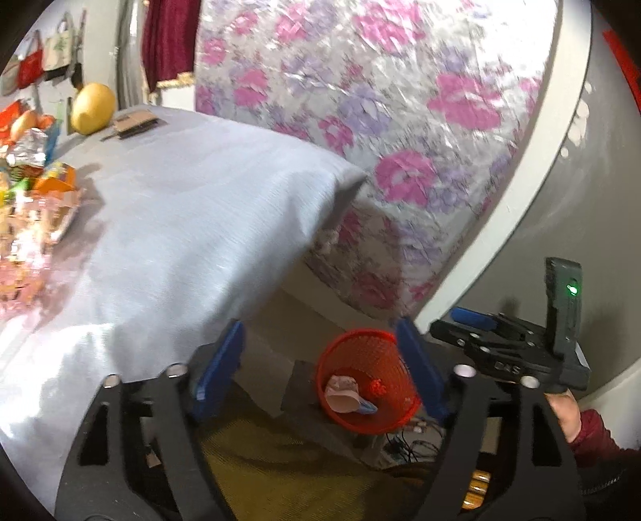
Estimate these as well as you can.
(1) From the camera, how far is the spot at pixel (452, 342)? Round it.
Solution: It's 0.19 meters away.
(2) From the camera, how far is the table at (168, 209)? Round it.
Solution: It's 0.18 meters away.
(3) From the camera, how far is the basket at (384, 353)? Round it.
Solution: It's 0.49 meters away.
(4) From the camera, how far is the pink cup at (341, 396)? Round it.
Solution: It's 0.46 meters away.
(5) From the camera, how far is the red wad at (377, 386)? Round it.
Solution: It's 0.51 meters away.
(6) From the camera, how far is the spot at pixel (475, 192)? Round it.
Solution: It's 0.31 meters away.
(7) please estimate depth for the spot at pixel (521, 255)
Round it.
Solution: It's 0.39 meters away.
